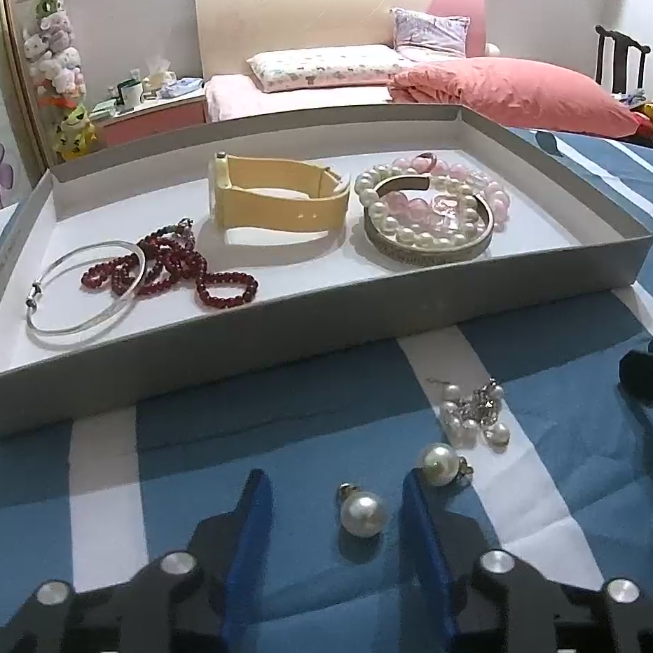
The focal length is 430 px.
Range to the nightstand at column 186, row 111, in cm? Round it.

I'd estimate 146 centimetres.

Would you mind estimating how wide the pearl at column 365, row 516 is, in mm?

Close to 14 millimetres.

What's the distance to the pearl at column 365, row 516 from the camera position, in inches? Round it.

The depth is 5 inches.

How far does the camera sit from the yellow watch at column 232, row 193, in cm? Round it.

Maybe 19 centimetres.

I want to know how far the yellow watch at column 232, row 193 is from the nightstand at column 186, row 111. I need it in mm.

That's roughly 1728 millimetres.

